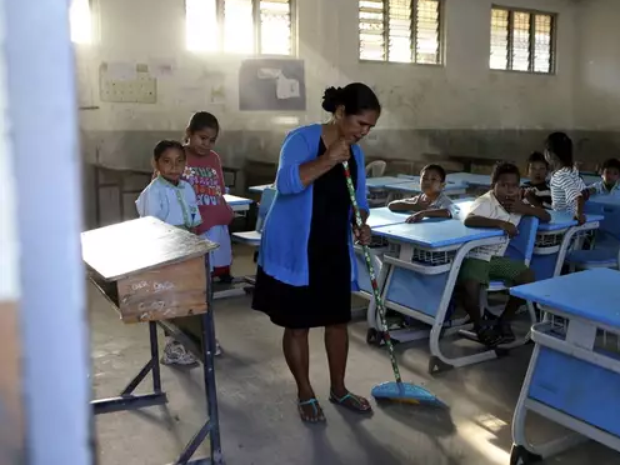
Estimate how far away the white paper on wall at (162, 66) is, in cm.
674.6
